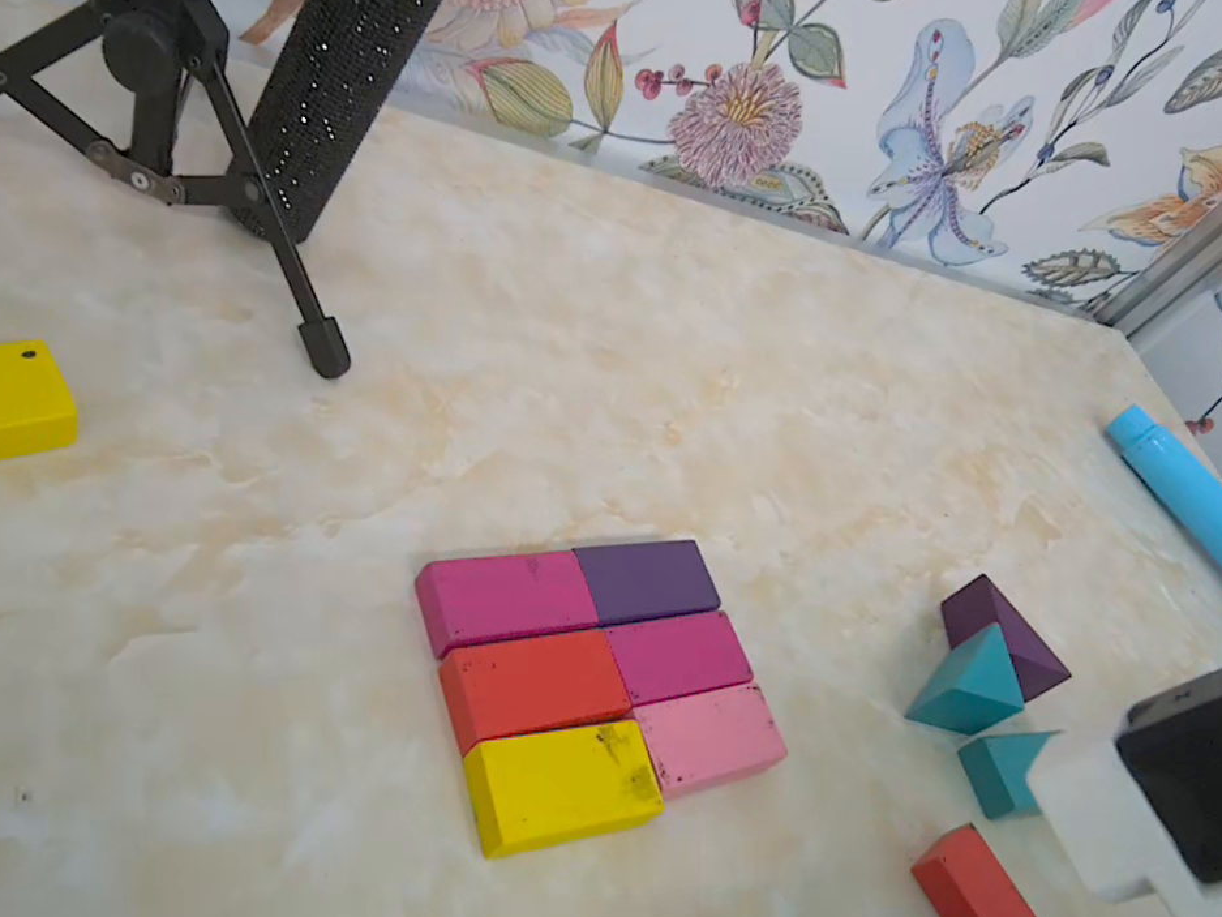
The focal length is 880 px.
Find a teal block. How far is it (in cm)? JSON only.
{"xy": [974, 693], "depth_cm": 36.5}
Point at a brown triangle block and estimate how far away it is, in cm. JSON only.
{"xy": [974, 607], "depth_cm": 41.5}
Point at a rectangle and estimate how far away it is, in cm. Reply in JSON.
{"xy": [678, 655], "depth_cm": 32.4}
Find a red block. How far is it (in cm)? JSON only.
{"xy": [539, 682], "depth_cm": 28.9}
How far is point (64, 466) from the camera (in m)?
0.273
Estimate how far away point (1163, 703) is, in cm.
16.8
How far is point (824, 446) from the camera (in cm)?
46.7
